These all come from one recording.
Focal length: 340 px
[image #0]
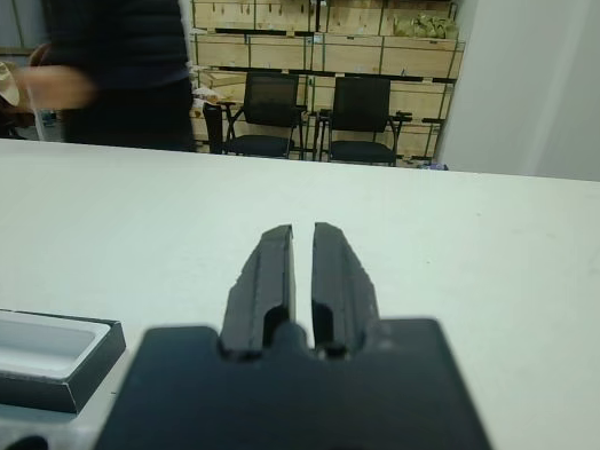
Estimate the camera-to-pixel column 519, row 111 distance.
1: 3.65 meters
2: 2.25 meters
2: 2.25 meters
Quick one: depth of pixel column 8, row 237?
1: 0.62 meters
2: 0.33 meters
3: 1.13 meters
2: 0.33 meters
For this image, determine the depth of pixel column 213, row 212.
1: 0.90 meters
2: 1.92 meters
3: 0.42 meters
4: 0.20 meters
3: 0.42 meters
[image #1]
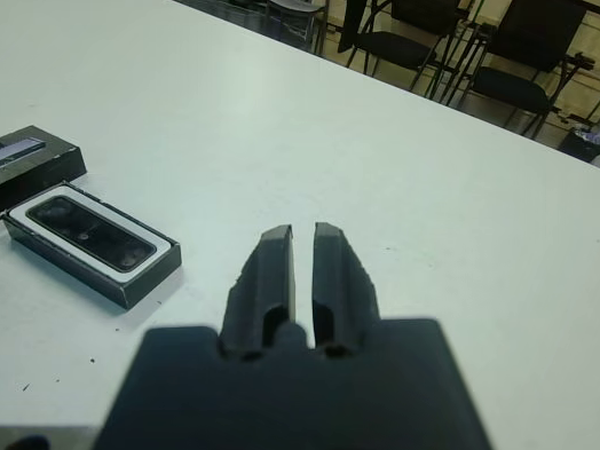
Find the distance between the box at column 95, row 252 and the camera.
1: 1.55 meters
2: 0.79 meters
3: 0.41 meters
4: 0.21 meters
4: 0.21 meters
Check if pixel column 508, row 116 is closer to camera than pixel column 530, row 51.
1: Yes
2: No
2: No
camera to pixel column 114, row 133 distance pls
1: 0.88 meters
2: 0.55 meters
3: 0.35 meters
3: 0.35 meters
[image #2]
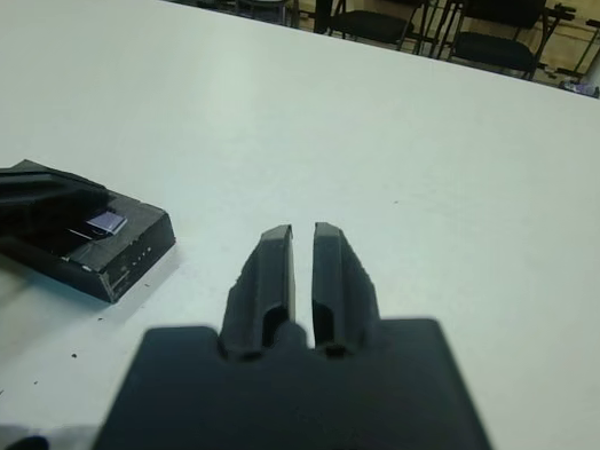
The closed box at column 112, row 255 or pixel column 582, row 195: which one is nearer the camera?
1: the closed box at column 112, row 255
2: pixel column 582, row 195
1: the closed box at column 112, row 255
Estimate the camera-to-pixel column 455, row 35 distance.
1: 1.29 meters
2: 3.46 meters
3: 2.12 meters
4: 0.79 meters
3: 2.12 meters
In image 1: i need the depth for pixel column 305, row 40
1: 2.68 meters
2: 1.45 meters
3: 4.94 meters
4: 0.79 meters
1: 2.68 meters
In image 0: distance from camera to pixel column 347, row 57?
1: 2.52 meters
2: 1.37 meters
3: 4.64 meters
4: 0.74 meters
1: 2.52 meters
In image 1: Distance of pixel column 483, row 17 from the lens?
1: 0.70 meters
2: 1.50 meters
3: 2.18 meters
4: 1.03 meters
3: 2.18 meters
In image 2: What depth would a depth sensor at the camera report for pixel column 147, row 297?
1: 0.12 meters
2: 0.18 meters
2: 0.18 meters
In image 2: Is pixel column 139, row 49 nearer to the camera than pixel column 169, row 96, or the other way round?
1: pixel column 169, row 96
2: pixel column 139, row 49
1: pixel column 169, row 96
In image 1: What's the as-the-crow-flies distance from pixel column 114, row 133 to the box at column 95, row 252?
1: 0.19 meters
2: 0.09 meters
1: 0.19 meters
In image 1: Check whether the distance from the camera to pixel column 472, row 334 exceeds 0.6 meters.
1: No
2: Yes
1: No
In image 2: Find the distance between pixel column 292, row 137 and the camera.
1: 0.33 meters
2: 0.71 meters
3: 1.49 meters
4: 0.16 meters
1: 0.33 meters
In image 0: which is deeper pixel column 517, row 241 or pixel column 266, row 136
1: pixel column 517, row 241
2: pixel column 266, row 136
2: pixel column 266, row 136
